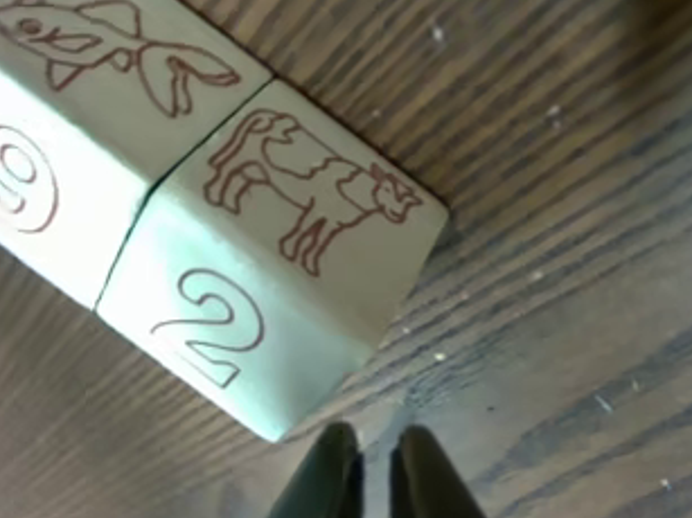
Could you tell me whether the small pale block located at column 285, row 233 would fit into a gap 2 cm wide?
No
